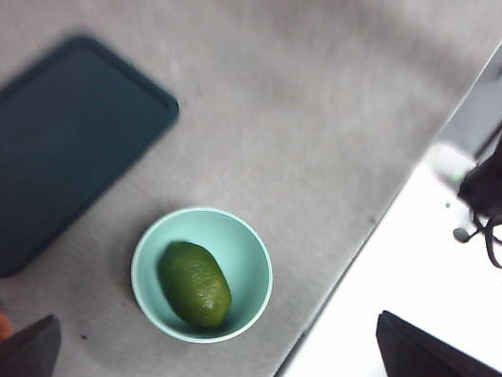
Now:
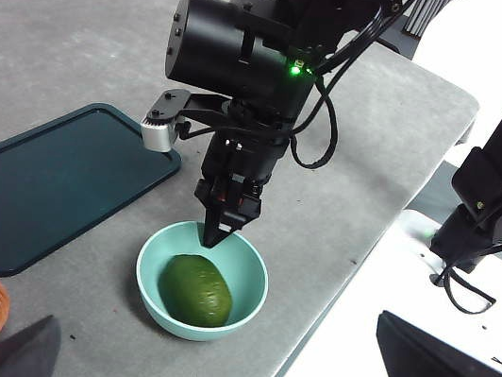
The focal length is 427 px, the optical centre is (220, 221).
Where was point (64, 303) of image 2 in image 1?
[71, 302]
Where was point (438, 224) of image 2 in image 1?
[471, 162]
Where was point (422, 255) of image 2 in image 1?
[448, 205]
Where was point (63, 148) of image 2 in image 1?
[44, 107]
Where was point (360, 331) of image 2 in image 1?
[375, 302]
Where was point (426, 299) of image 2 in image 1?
[447, 259]
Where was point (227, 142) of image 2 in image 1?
moved
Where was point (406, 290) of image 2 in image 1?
[426, 250]
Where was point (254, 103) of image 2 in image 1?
moved
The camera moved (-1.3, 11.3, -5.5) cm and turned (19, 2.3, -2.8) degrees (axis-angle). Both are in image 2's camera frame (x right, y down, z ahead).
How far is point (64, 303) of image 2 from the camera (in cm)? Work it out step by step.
Match in image 1: (71, 302)
Lens distortion: small
Corrected for the turn = (71, 302) rotated by (-19, -2.3, 2.8) degrees = (22, 458)
Disparity in y = 458 − 303 = 155 px
Pixels from centre = 458 − 221 = 237 px
Depth = (focal length × move down − pixels from centre × move ahead) ÷ disparity = (427 × 11.3 − 237 × (-5.5)) ÷ 155 = (4825.1 − (-1303.5)) ÷ 155 = 6128.6 ÷ 155 = 39.5 cm
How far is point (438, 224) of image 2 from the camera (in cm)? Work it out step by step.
Match in image 1: (471, 162)
Lens distortion: small
Corrected for the turn = (471, 162) rotated by (-19, -2.3, 2.8) degrees = (451, 317)
Disparity in y = 317 − 224 = 93 px
Pixels from centre = 317 − 221 = 96 px
Depth = (focal length × move down − pixels from centre × move ahead) ÷ disparity = (427 × 11.3 − 96 × (-5.5)) ÷ 93 = (4825.1 − (-528)) ÷ 93 = 5353.1 ÷ 93 = 57.6 cm
